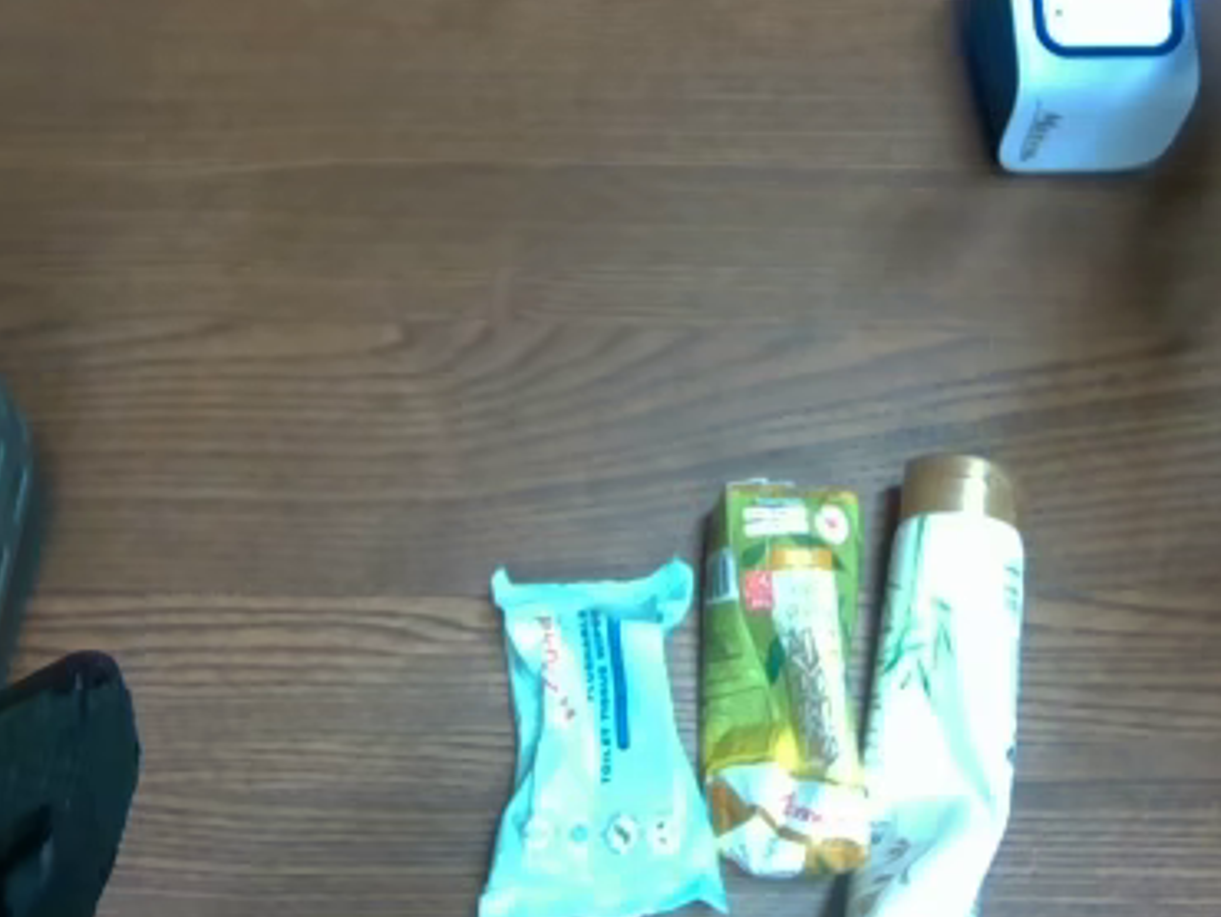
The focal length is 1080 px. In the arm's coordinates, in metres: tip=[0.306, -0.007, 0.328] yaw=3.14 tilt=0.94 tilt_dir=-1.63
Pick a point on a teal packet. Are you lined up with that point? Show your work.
Teal packet: pixel (602, 859)
Going straight down, the gripper lands at: (602, 846)
Offset right in the picture ≈ 0.000 m
Offset up in the picture ≈ -0.004 m
Picture right, in the arm's axes = (cos(yaw), sin(yaw)) = (cos(3.14), sin(3.14)) = (-1.000, 0.002)
Picture up, in the arm's axes = (-sin(yaw), cos(yaw)) = (-0.002, -1.000)
Move = offset right × picture right + offset up × picture up = 0.000 × (-1.000, 0.002) + (-0.004) × (-0.002, -1.000) = (0.000, 0.004) m
Target = tip + move = (0.306, -0.007) + (0.000, 0.004) = (0.306, -0.003) m
Distance to move = √(0.000² + 0.004²) = 0.004 m
Lined up (within 0.02 m)? 0.004 < 0.02, so yes
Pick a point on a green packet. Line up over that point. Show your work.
Green packet: pixel (787, 536)
Going straight down, the gripper lands at: (602, 846)
Offset right in the picture ≈ 0.064 m
Offset up in the picture ≈ 0.104 m
Picture right, in the arm's axes = (cos(yaw), sin(yaw)) = (cos(3.14), sin(3.14)) = (-1.000, 0.002)
Picture up, in the arm's axes = (-sin(yaw), cos(yaw)) = (-0.002, -1.000)
Move = offset right × picture right + offset up × picture up = 0.064 × (-1.000, 0.002) + 0.104 × (-0.002, -1.000) = (-0.064, -0.104) m
Target = tip + move = (0.306, -0.007) + (-0.064, -0.104) = (0.242, -0.111) m
Distance to move = √((-0.064)² + (-0.104)²) = 0.122 m
Lined up before the move (within 0.02 m)? 0.122 ≥ 0.02, so no
